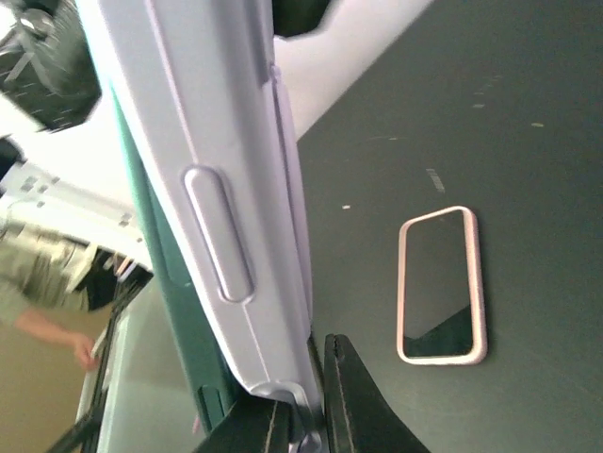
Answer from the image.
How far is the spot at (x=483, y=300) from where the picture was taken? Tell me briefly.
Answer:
It's about 31.6 centimeters away.
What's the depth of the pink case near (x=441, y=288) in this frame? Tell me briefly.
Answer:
About 34.0 centimeters.
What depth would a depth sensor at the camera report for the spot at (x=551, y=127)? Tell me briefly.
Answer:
34.7 centimeters.
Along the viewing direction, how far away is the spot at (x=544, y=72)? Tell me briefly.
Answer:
I'd say 38.3 centimeters.
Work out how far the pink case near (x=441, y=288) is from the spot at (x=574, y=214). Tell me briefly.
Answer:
Straight line: 12.2 centimeters.
